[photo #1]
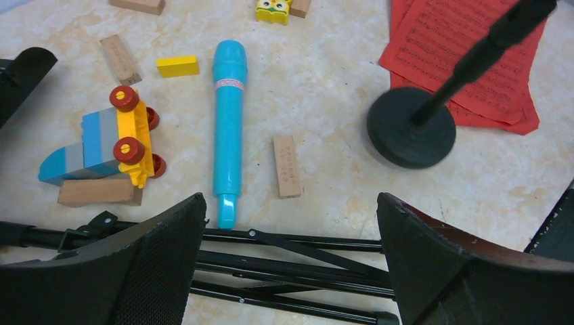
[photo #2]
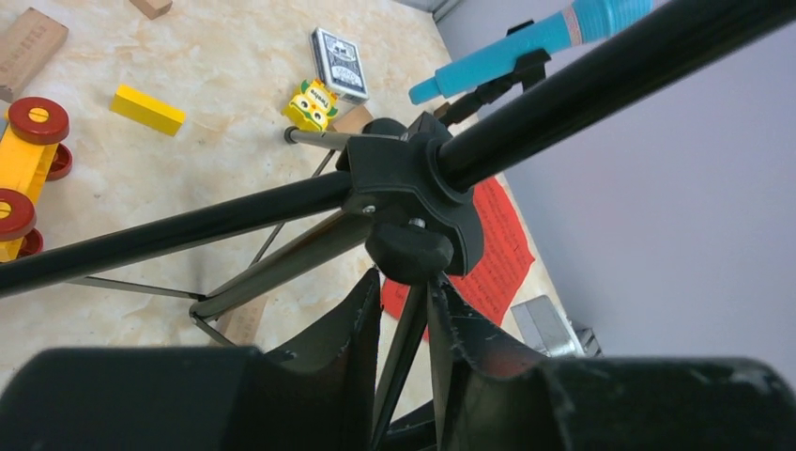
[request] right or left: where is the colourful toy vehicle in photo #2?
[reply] Left
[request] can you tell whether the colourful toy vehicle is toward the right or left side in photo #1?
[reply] Left
